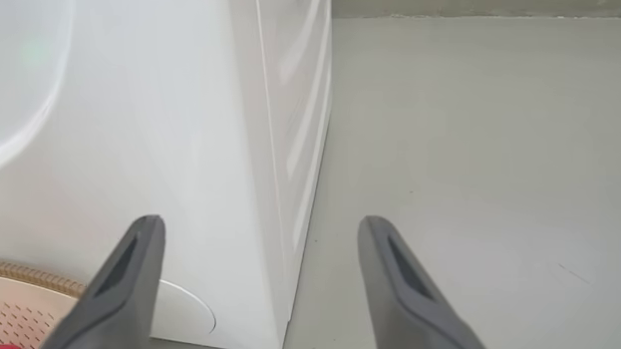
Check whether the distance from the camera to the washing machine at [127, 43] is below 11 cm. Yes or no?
no

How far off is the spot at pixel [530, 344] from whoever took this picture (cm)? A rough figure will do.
46 cm

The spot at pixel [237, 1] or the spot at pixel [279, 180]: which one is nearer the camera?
the spot at pixel [237, 1]

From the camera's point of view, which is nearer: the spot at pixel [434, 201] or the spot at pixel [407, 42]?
the spot at pixel [434, 201]

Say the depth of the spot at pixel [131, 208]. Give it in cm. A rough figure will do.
31 cm

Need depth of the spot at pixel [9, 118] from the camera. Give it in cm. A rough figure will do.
29 cm

